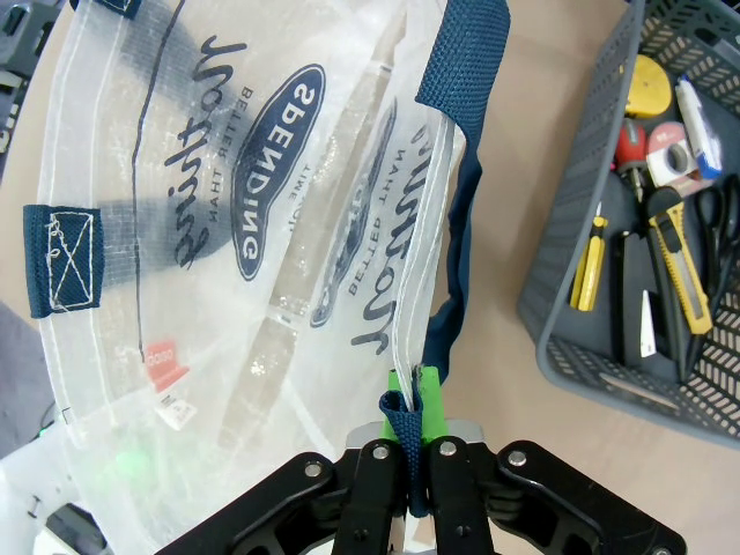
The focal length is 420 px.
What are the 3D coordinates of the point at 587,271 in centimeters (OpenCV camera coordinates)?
(18.1, -1.2, 31.4)

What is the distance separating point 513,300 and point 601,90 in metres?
0.194

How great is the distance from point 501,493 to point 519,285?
0.285m

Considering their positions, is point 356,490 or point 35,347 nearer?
point 356,490

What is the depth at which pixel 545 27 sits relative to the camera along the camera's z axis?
0.311 metres

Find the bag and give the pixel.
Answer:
(230,230)

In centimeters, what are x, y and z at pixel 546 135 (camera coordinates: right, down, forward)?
(15.5, -13.3, 32.9)

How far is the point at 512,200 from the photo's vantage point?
1.121ft

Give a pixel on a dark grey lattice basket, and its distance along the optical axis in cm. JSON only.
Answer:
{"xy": [559, 257], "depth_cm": 26.3}

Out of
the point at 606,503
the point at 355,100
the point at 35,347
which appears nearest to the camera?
the point at 606,503

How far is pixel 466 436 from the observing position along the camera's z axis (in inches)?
4.21

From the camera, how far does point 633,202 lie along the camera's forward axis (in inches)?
12.67

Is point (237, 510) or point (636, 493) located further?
point (636, 493)

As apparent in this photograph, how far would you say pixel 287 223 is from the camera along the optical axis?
13.17 inches

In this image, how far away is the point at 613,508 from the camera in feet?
0.231

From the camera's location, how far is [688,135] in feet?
0.922

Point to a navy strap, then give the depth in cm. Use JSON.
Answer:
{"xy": [413, 405], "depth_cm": 11.9}

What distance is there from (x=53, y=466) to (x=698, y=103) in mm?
919

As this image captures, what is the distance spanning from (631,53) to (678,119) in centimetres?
15.8

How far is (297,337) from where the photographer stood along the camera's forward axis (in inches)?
13.94
